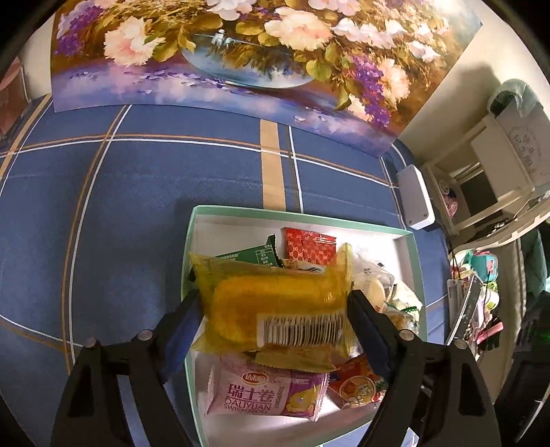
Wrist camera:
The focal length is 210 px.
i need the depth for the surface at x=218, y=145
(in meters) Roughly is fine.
0.23
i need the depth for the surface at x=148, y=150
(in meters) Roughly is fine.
0.19
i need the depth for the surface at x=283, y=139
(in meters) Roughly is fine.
0.27
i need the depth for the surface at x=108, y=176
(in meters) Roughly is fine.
0.16
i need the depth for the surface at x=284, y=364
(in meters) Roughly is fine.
0.13
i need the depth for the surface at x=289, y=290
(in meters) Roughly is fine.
0.11
